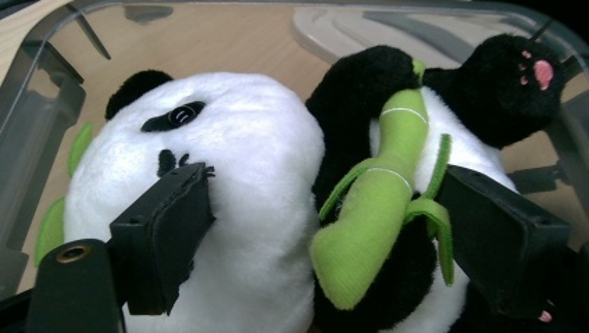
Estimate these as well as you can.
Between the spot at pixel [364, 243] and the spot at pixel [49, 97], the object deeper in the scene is the spot at pixel [49, 97].
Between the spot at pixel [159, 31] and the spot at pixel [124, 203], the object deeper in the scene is the spot at pixel [159, 31].
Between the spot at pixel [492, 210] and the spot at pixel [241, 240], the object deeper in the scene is the spot at pixel [241, 240].
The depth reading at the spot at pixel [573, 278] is 6.0 centimeters.
